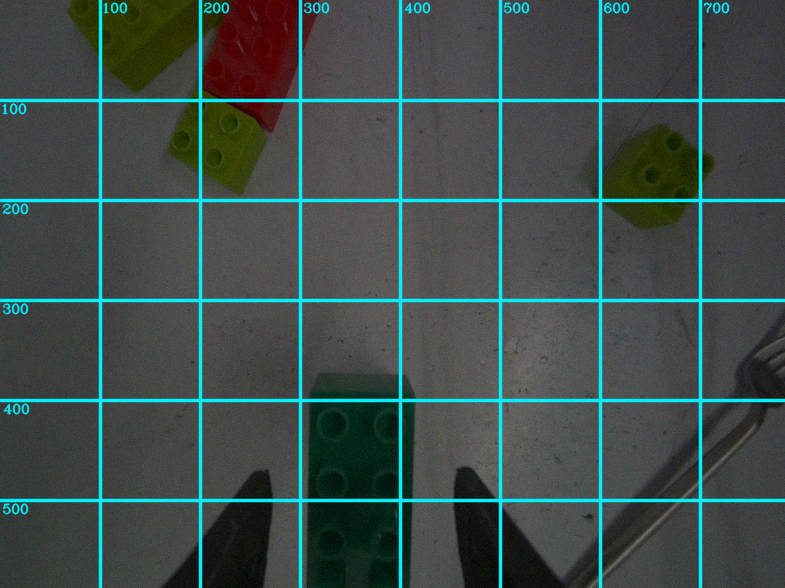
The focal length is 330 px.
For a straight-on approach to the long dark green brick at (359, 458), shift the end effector 0cm to the right and 1cm up.
